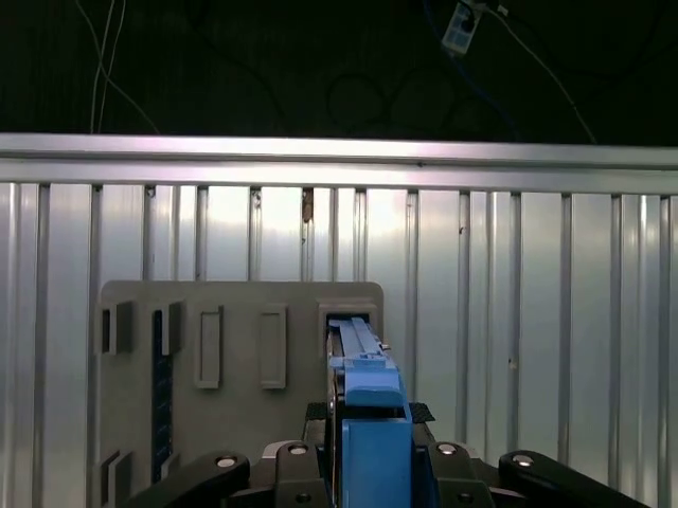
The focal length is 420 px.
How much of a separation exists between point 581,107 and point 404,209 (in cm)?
111.0

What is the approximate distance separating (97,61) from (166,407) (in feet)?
3.90

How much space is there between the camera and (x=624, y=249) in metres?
0.32

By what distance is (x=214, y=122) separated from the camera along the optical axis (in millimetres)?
1136

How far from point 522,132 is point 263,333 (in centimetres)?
109.3

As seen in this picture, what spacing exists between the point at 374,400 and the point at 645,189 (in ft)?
1.03

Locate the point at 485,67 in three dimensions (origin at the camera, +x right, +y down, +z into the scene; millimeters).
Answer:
(408, -532, 1147)

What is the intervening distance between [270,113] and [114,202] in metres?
0.90

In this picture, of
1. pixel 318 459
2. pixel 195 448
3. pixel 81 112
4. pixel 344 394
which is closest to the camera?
pixel 318 459

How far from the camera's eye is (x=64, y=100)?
113.7 cm

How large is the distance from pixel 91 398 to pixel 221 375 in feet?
0.33

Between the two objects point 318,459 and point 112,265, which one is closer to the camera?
point 318,459

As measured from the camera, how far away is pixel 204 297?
30.5 centimetres

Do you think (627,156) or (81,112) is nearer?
(627,156)

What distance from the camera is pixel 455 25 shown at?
114.3cm

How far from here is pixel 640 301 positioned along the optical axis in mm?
323

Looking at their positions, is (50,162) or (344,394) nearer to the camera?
(344,394)

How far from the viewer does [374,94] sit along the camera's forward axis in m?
1.14

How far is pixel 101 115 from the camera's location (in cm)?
113.5

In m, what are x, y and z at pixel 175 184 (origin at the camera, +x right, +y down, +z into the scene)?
(-0.123, -0.058, 0.318)

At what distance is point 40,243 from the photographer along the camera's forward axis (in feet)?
1.03

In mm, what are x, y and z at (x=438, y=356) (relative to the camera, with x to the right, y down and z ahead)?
(77, 73, 319)

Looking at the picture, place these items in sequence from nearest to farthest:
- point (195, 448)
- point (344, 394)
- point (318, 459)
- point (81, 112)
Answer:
1. point (318, 459)
2. point (344, 394)
3. point (195, 448)
4. point (81, 112)
